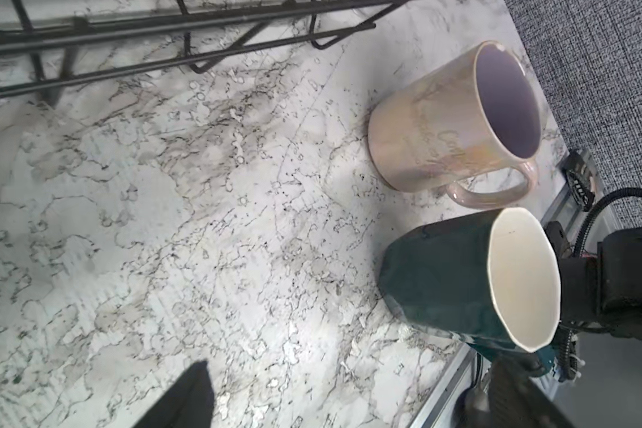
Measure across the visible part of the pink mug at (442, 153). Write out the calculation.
Actual span ≈ 13.3 cm
Edge pixels: (388, 185), (537, 99)
Span in pixels = √((537 - 388)² + (185 - 99)²) = 172 px
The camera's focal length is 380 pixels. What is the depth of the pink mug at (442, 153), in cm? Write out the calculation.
Distance = focal length · actual span / span in pixels = 380 · 13.3 / 172 = 29.4 cm
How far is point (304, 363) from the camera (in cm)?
25.7
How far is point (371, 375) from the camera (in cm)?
28.6
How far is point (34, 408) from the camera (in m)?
0.17
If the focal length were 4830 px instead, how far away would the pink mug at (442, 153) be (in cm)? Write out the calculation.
Distance = focal length · actual span / span in pixels = 4830 · 13.3 / 172 = 373.5 cm
